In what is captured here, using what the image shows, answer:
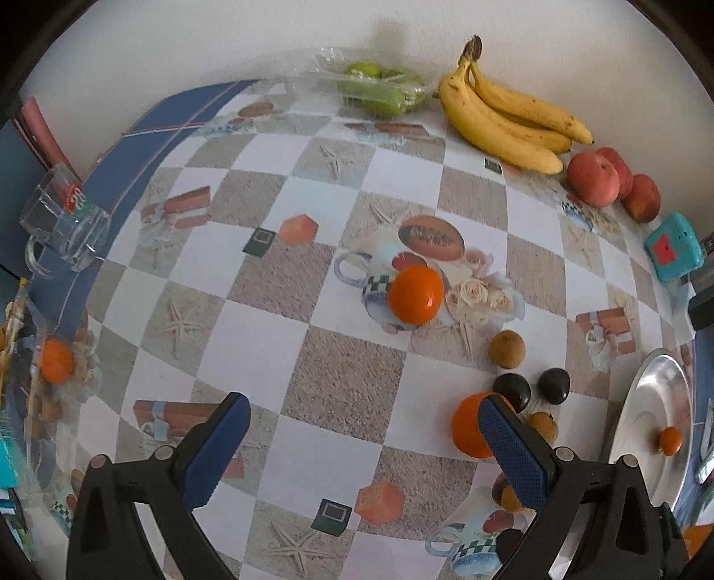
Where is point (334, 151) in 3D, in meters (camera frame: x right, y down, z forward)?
(-0.027, -0.156, 0.230)

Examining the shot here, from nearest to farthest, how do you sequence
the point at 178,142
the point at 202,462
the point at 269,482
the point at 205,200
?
1. the point at 202,462
2. the point at 269,482
3. the point at 205,200
4. the point at 178,142

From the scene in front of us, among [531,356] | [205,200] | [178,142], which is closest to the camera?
[531,356]

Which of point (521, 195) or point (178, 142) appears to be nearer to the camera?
point (521, 195)

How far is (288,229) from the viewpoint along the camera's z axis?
0.202m

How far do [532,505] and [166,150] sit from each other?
46.2 cm

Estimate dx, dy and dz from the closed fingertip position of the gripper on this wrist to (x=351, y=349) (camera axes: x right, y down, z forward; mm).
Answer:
(-6, -12, 44)

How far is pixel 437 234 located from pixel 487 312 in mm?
73

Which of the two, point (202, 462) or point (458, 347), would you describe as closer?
point (202, 462)

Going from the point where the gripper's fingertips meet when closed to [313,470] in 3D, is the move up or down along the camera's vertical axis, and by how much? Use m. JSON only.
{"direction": "down", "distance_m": 0.061}

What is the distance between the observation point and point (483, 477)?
147 mm

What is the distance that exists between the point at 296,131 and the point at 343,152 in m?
0.070

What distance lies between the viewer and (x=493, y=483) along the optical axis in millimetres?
145

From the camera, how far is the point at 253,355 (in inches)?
6.70

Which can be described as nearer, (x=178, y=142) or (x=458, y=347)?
(x=458, y=347)

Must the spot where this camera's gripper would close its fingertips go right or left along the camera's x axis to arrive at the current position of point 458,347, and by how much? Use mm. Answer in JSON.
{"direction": "right", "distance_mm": 65}

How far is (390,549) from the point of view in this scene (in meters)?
0.128

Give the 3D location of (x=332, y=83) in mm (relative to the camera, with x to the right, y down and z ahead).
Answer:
(-33, -262, 228)

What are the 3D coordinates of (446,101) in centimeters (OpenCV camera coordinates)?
(9.4, -23.5, 22.5)

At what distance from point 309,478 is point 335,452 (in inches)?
0.96

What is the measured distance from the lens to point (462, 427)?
0.138 meters

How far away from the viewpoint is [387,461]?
151 mm

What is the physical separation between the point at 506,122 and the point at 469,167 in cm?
10.3

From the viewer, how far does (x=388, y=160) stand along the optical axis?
0.229m

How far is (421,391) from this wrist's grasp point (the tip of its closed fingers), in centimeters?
5.4

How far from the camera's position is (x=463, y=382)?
0.555ft

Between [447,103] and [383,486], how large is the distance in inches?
14.06
